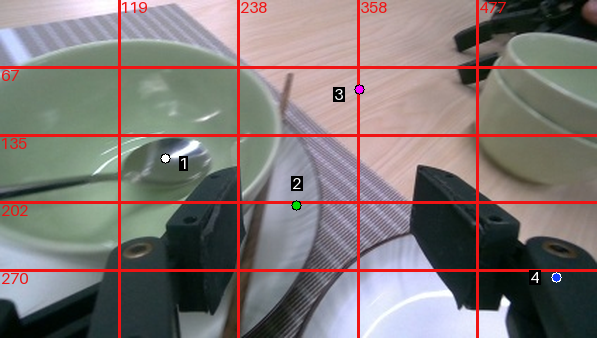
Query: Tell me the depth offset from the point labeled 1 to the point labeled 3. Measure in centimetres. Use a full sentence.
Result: Taking the point labeled 1 as the reference, the point labeled 3 is farther away by 13.0 cm.
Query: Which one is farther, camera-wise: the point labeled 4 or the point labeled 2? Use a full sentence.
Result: From the camera's viewpoint, the farther of the point labeled 4 and the point labeled 2 is the point labeled 2.
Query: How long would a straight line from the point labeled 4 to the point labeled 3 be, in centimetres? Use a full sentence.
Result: The distance of the point labeled 4 from the point labeled 3 is about 26.5 cm.
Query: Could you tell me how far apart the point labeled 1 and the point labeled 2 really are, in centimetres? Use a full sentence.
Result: The direct distance between the point labeled 1 and the point labeled 2 works out to 7.8 cm.
